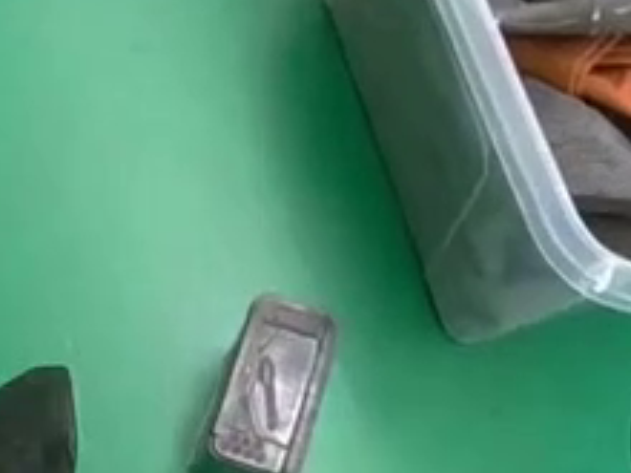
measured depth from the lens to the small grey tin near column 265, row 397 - 29.7 centimeters
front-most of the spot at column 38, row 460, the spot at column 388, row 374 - the spot at column 38, row 460
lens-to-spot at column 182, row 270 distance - 39.4 centimeters
